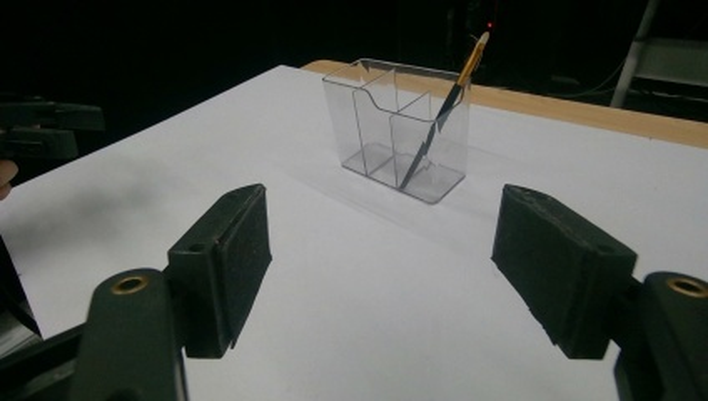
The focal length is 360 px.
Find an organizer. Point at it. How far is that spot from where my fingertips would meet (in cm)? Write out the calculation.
Where the fingertips would meet: pixel (382, 221), depth ≈ 11.2 cm
Organizer: pixel (401, 127), depth ≈ 30.7 cm
Forward = object depth − fingertip depth = 30.7 − 11.2 = 19.5 cm
Right of the fingertips ≈ 3.2 cm
Down from the fingertips ≈ -6.8 cm
Straight-line distance = √(forward² + right² + down²) = √(19.5² + 3.2² + (-6.8)²) = 20.9 cm
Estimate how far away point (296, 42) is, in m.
1.254
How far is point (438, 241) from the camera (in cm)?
30.3
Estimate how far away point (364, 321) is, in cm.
25.6
